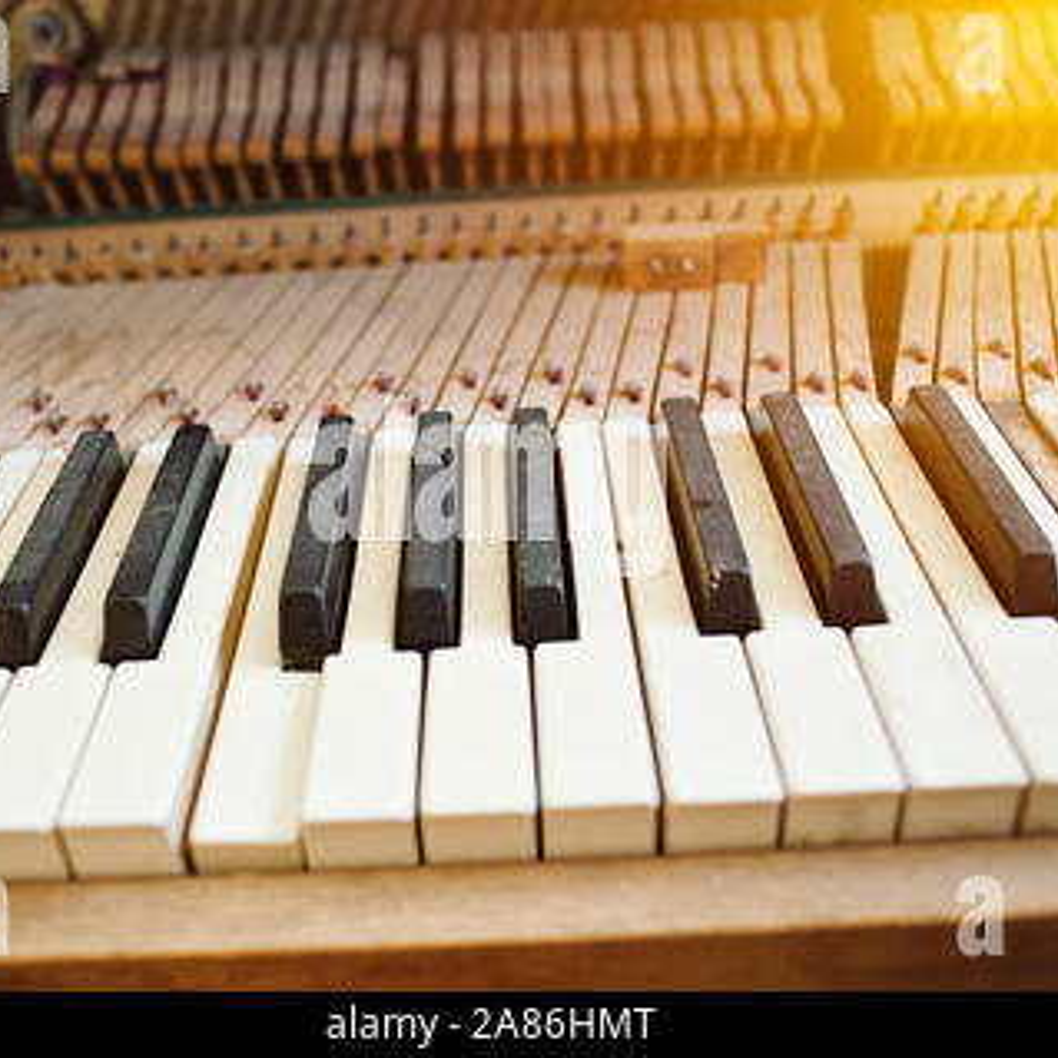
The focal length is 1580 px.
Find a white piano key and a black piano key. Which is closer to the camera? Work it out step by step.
White piano key: at (369, 694), depth ≈ 37.6 cm
Black piano key: at (323, 548), depth ≈ 41.7 cm
Depths: 37.6 < 41.7
Closer to the camera: white piano key
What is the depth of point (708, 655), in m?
0.38
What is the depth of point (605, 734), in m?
0.36
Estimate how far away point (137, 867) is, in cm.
35.9
